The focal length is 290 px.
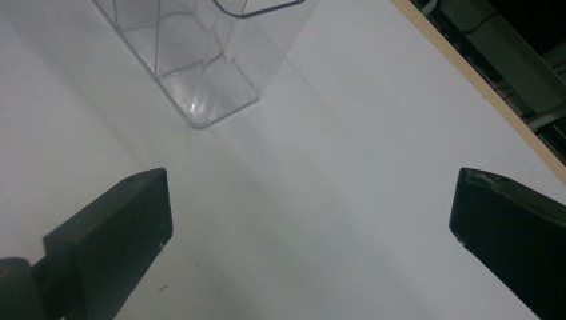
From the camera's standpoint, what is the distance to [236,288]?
15.0cm

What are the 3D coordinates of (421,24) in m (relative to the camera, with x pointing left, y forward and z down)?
(-0.192, 0.399, -0.187)

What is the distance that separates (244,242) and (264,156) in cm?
5.6

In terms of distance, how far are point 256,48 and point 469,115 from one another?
0.906ft

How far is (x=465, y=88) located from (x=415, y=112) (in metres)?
0.111

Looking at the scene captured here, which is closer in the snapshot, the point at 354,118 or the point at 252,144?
the point at 252,144

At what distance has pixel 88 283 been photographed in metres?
0.055

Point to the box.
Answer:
(202, 74)

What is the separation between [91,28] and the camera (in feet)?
0.590

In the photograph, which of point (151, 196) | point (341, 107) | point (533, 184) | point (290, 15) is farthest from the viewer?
point (533, 184)

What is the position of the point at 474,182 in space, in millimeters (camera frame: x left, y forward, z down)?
(-52, 77, 6)

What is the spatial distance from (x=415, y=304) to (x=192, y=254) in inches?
5.76

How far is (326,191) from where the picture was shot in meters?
0.198

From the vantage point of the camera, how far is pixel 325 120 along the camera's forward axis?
0.226 m

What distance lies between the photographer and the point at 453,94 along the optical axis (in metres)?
0.322

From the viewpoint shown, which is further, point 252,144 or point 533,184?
point 533,184

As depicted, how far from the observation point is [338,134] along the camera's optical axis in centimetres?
22.5

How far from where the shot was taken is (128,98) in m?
0.170
